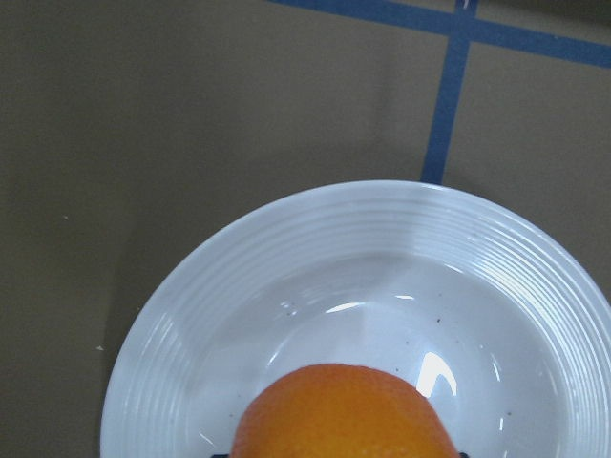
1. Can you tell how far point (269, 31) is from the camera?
19.6 centimeters
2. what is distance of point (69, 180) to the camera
19.9 centimeters
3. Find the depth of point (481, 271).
17.7 centimeters
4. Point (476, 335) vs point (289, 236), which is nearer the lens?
Point (289, 236)
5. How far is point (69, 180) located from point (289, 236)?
10.7 centimeters
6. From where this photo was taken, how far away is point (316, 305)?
19.3 centimeters
